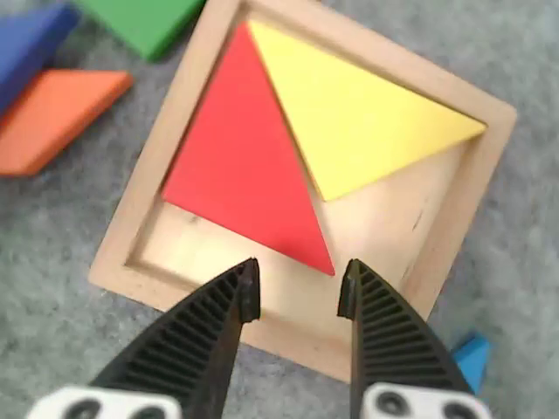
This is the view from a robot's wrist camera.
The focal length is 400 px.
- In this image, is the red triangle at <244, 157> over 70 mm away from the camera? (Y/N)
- Y
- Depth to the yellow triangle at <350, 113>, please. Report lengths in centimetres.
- 15.3 cm
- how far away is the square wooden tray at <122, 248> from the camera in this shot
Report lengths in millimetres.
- 144 mm
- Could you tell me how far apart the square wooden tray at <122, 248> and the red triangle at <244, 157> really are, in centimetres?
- 5.5 cm
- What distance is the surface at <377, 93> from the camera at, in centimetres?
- 15.4 cm
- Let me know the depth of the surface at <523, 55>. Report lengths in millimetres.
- 167 mm
